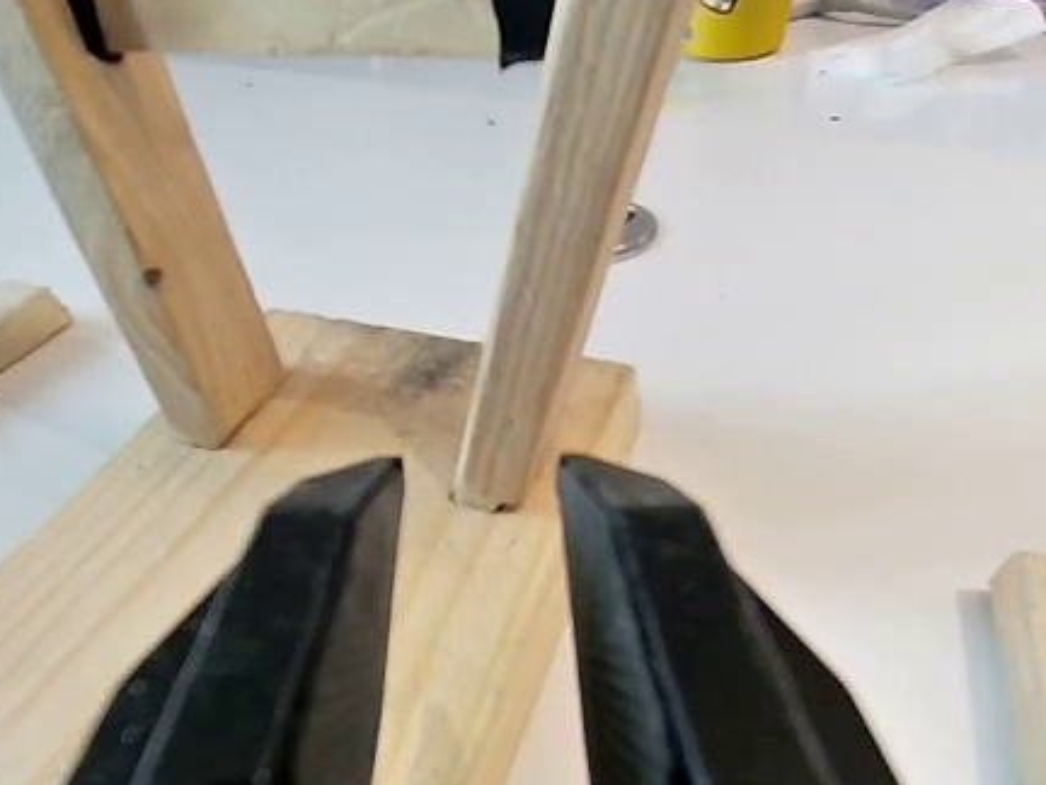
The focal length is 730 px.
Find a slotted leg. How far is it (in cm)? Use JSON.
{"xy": [105, 129], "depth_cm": 16.8}
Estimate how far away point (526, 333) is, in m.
0.151
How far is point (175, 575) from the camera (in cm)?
18.0
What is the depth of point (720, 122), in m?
0.410
